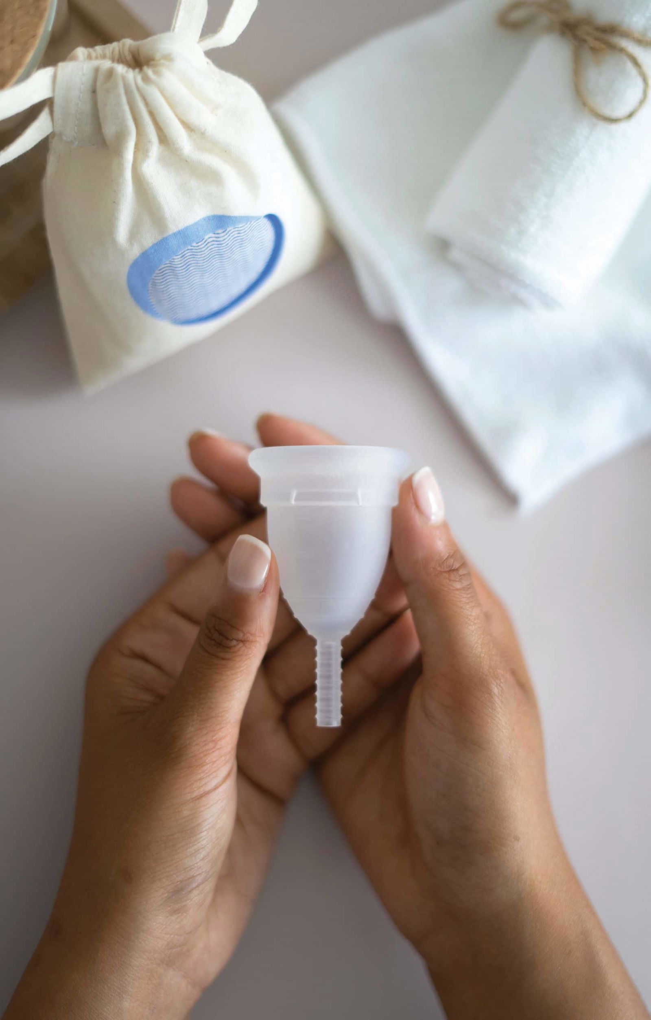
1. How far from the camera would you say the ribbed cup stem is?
208 millimeters
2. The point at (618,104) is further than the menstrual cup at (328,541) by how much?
56 millimeters
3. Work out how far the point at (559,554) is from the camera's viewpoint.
288 millimeters
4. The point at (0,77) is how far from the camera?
211 millimeters
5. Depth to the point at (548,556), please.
288 millimeters
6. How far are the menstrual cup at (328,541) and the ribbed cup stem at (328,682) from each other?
35 millimeters
